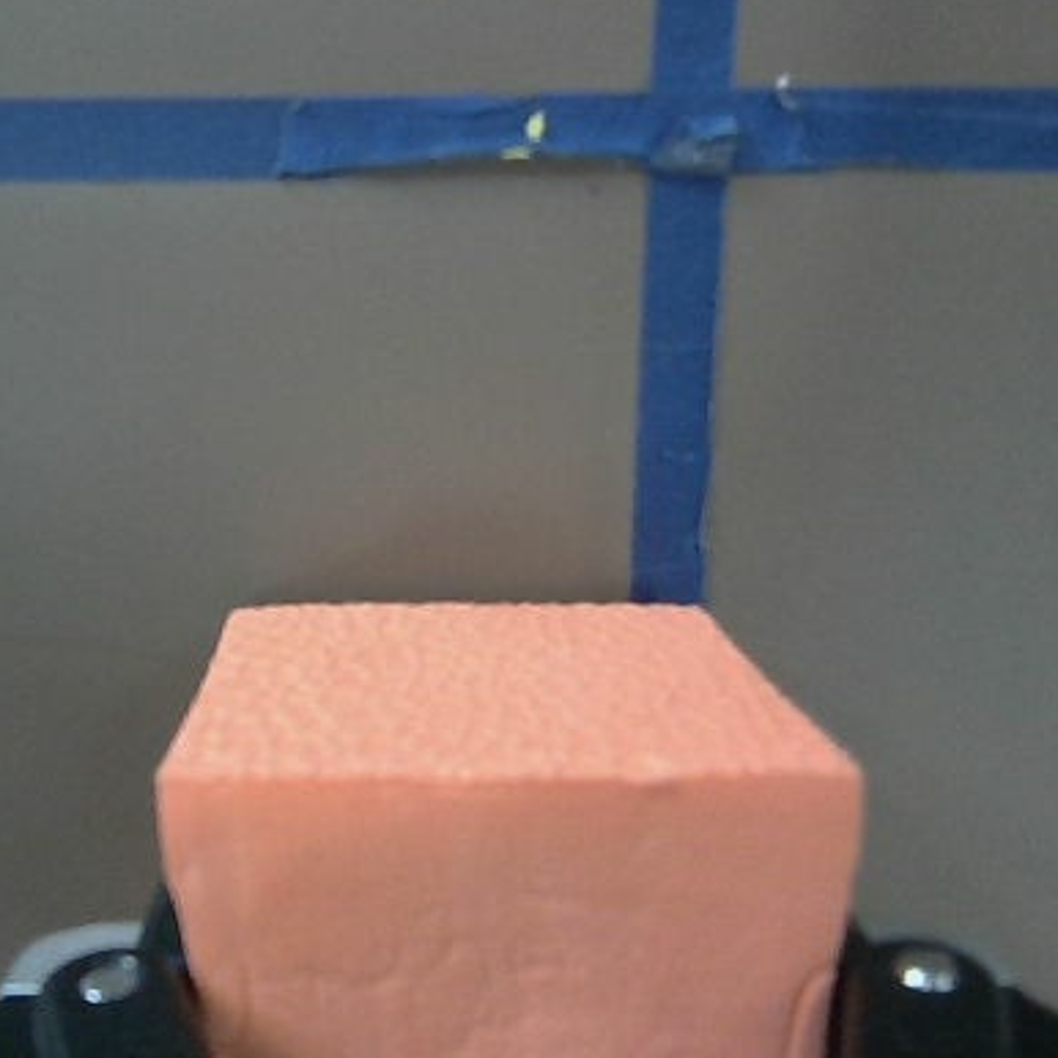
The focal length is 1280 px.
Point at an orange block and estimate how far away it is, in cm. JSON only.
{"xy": [508, 862], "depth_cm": 11.0}
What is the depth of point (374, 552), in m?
0.166
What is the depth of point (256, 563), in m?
0.166
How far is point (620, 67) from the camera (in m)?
0.155
